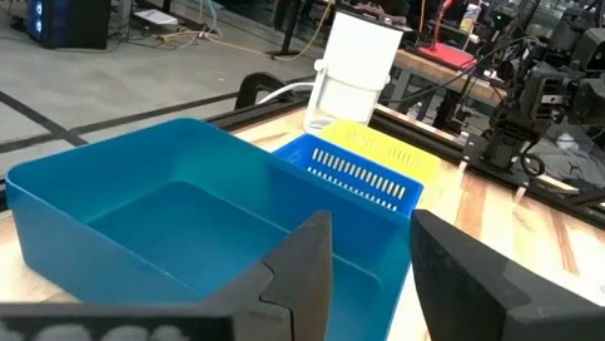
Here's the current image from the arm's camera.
camera distance the spot at (188, 48) minus the spot at (74, 340) (mm):
4132
camera distance the spot at (566, 80) minus the spot at (133, 178) (mm):
105
camera distance the spot at (77, 59) minus the spot at (479, 331) (mm):
3016
the spot at (77, 59) to the spot at (566, 80) straight line (mm):
3337
sensor-to-spot at (465, 287) distance (mm):
70
distance between the spot at (465, 287) and the spot at (74, 340) (mm):
59
distance between the spot at (133, 178) and the spot at (188, 48) (mm):
4107
